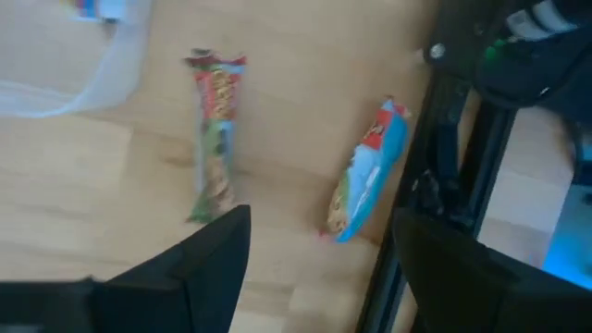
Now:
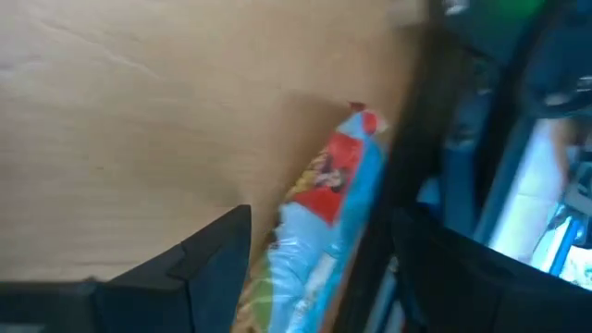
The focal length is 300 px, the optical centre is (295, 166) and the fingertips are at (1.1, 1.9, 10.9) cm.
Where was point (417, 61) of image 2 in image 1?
[428, 84]
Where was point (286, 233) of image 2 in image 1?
[356, 159]
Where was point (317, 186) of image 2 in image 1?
[371, 133]
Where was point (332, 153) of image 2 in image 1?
[378, 118]
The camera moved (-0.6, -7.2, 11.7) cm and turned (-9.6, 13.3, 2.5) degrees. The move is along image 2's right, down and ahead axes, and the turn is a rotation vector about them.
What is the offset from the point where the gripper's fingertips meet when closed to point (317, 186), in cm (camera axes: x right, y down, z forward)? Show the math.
Same point in image 1: (371, 133)
Lens distortion: small
Corrected for the turn = (371, 133) rotated by (9.6, -13.3, -2.5) degrees = (298, 80)
Disparity in y = 80 − 186 = -106 px
Pixels from centre = 80 − 166 = -86 px
Depth = (focal length × move down − pixels from centre × move ahead) ÷ disparity = (300 × (-7.2) − (-86) × 11.7) ÷ (-106) = (-2160 − (-1006.2)) ÷ (-106) = -1153.8 ÷ (-106) = 10.9 cm
Right of the camera = (x − centre x) × depth ÷ focal length = (317 − 295) × 10.9 ÷ 300 = 0.8 cm
Down from the camera = (y − centre y) × depth ÷ focal length = (186 − 166) × 10.9 ÷ 300 = 0.7 cm
Offset = (right, down, depth) − fingertips = (0.8, 0.7, 10.9) − (1.1, 1.9, 10.9) = (-0.3, -1.2, 0.0) cm
Between the fingers? maybe
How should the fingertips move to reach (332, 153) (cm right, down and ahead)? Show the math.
Same point in image 1: (378, 118)
Lens distortion: small
Corrected for the turn = (378, 118) rotated by (9.6, -13.3, -2.5) degrees = (305, 65)
Disparity in y = 65 − 153 = -88 px
Pixels from centre = 65 − 166 = -101 px
Depth = (focal length × move down − pixels from centre × move ahead) ÷ disparity = (300 × (-7.2) − (-101) × 11.7) ÷ (-88) = (-2160 − (-1181.7)) ÷ (-88) = -978.3 ÷ (-88) = 11.1 cm
Right of the camera = (x − centre x) × depth ÷ focal length = (332 − 295) × 11.1 ÷ 300 = 1.4 cm
Down from the camera = (y − centre y) × depth ÷ focal length = (153 − 166) × 11.1 ÷ 300 = -0.5 cm
Offset = (right, down, depth) − fingertips = (1.4, -0.5, 11.1) − (1.1, 1.9, 10.9) = (0.3, -2.4, 0.2) cm
Between the fingers? no
